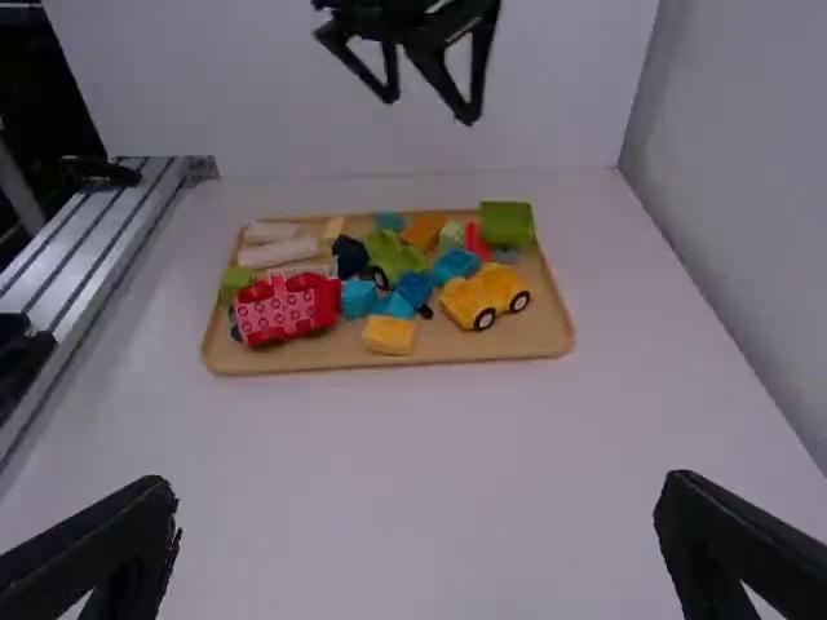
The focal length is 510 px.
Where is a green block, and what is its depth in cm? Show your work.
Location: (507, 222)
Endpoints: (481, 223), (533, 223)
Apparent span = 533 − 481 = 52 px
Real span ≈ 6.1 cm
Depth = focal length × real span / apparent span = 510 × 6.1 / 52 = 59.8 cm
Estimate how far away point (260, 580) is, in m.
0.36
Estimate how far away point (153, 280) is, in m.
0.60
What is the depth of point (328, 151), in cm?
77.1
